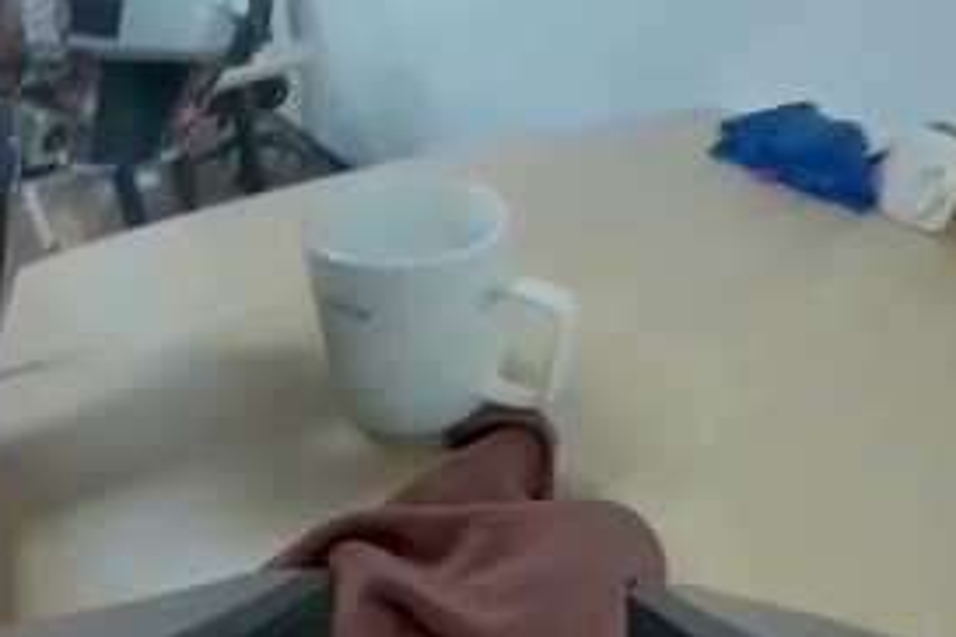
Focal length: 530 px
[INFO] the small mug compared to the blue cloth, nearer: the small mug
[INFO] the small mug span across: 9 cm
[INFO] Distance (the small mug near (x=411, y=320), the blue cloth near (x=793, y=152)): 53 cm
